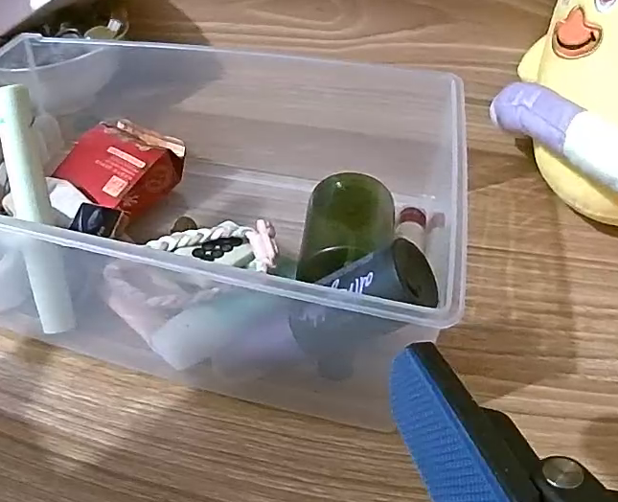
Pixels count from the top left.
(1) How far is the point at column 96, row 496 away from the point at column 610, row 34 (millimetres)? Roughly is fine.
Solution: 296 millimeters
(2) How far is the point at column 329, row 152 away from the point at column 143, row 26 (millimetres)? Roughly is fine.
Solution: 200 millimeters
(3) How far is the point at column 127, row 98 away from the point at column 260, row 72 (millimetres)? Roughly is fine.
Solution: 84 millimeters
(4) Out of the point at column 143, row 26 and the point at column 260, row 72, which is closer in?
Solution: The point at column 260, row 72
